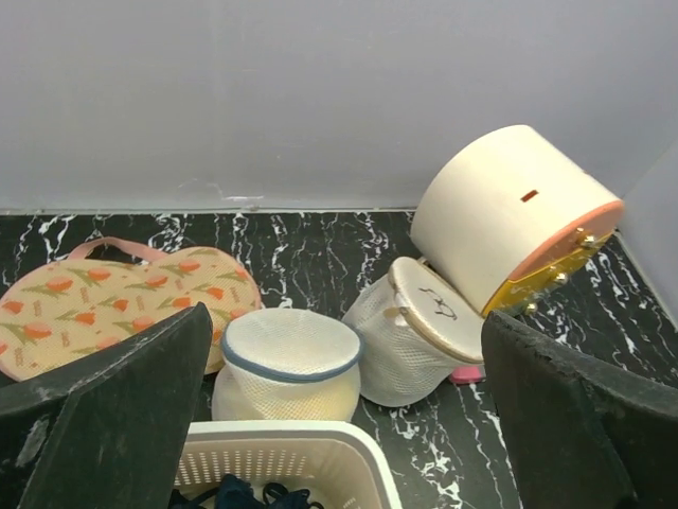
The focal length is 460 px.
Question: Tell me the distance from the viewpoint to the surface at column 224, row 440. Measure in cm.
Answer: 38.6

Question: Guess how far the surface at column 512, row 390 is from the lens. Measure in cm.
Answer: 11.8

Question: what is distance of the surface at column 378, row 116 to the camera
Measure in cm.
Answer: 69.7

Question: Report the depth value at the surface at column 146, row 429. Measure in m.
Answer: 0.105

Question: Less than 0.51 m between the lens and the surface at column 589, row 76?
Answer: no

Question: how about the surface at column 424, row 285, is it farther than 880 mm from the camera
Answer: no

